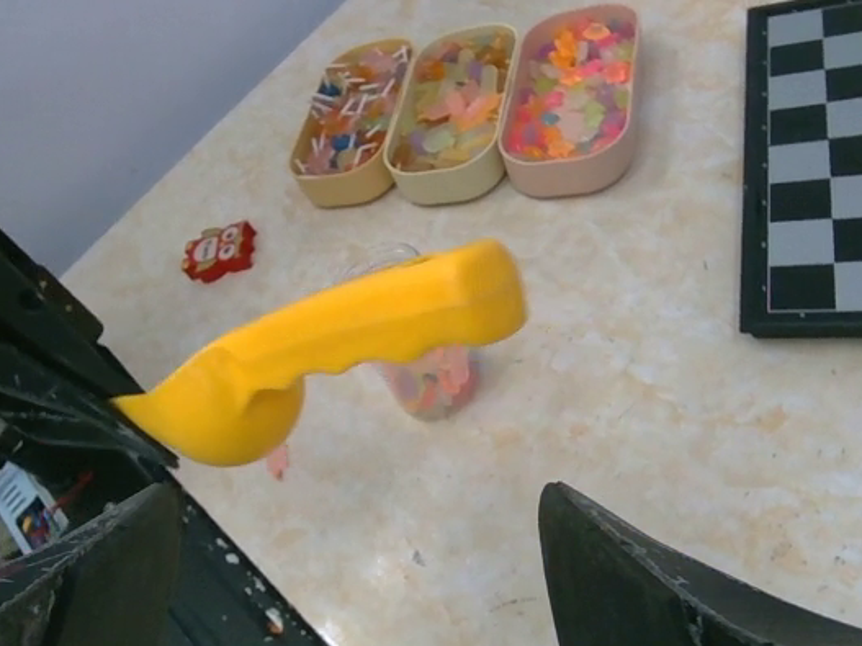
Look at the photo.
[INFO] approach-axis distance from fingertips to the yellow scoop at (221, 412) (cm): 7.0
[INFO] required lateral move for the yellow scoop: left
